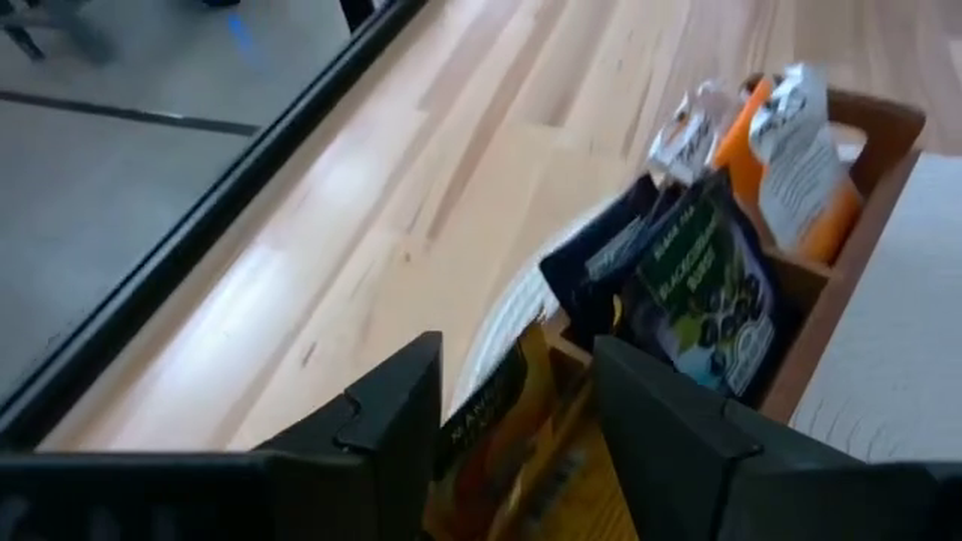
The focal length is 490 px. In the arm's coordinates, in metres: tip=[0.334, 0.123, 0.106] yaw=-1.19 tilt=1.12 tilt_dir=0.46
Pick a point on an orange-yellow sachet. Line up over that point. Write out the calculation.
Orange-yellow sachet: pixel (490, 436)
Where the gripper would land: (560, 520)
Gap right in the image ≈ -0.017 m
Gap up in the image ≈ 0.006 m
Image right, in the arm's axes = (cos(yaw), sin(yaw)) = (cos(-1.19), sin(-1.19)) = (0.372, -0.928)
Image up, in the arm's axes = (-sin(yaw), cos(yaw)) = (0.928, 0.372)
Move = gap right × image right + gap up × image up = -0.017 × (0.372, -0.928) + 0.006 × (0.928, 0.372) = (-0.001, 0.018) m
New position = tip + move = (0.334, 0.123) + (-0.001, 0.018) = (0.333, 0.141) m
Length of the move = √((-0.001)² + 0.018²) = 0.018 m
Lined up to begin with (within 0.02 m)? 0.018 < 0.02, so yes
